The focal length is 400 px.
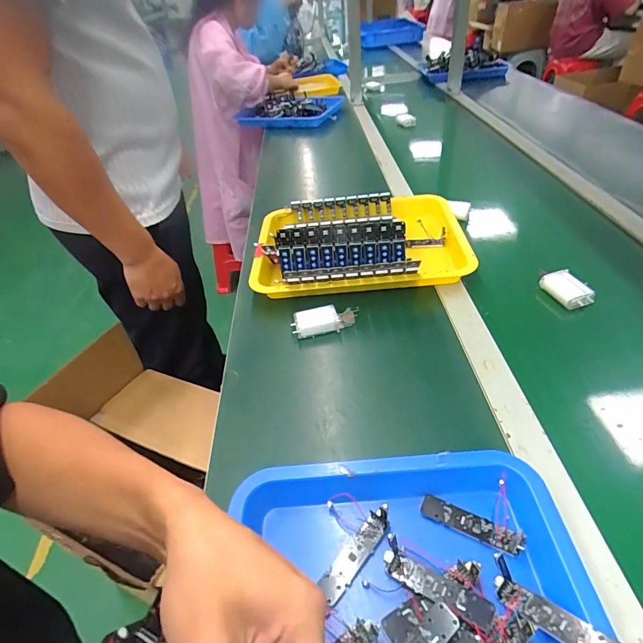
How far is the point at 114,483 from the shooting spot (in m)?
0.262

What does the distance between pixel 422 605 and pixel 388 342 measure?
0.974 feet

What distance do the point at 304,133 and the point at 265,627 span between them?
1.341 m

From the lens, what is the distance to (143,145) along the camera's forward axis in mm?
716

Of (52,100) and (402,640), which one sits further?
(52,100)

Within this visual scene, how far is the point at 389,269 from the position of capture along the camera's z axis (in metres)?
0.556

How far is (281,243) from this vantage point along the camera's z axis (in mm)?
602

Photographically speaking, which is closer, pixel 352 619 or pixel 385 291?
pixel 352 619

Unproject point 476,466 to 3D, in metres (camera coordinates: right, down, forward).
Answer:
(0.133, 0.124, 0.347)

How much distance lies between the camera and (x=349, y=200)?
755mm

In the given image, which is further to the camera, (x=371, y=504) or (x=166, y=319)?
(x=166, y=319)

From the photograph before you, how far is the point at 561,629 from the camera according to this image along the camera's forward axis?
0.262 metres

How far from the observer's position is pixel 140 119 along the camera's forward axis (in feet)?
2.263

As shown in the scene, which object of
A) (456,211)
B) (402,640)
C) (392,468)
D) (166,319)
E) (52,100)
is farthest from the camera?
(166,319)

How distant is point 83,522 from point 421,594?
24.3 cm

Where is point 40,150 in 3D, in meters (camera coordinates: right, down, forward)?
(-0.337, -0.205, 0.485)

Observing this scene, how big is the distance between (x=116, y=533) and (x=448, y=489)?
0.263 m

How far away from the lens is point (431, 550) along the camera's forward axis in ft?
1.057

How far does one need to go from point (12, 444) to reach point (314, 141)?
1.240 m

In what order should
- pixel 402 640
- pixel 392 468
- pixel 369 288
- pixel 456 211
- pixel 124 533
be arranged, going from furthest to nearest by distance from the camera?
pixel 456 211, pixel 369 288, pixel 392 468, pixel 402 640, pixel 124 533

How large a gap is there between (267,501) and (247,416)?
11.6 cm

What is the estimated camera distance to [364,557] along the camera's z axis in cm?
32.5

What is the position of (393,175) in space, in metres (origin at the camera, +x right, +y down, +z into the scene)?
(0.175, -0.357, 0.988)
